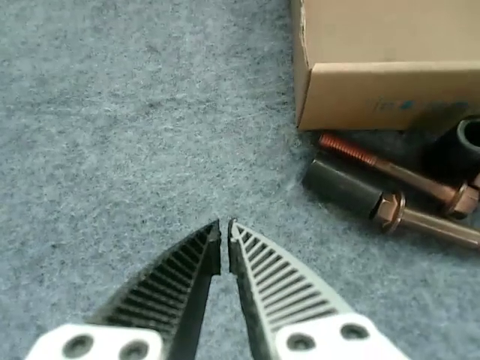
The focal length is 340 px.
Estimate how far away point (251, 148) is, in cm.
17.9
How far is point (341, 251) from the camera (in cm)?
15.9
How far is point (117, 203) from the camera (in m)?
0.17
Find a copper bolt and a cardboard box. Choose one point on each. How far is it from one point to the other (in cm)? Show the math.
Copper bolt: pixel (392, 213), depth ≈ 14.9 cm
Cardboard box: pixel (380, 64), depth ≈ 13.0 cm
Offset across the image ≈ 6.0 cm
Depth offset = 14.9 - 13.0 = 1.9 cm
Total distance = √(offset across the image² + depth offset²) = √(6.0² + 1.9²) = 6.3 cm
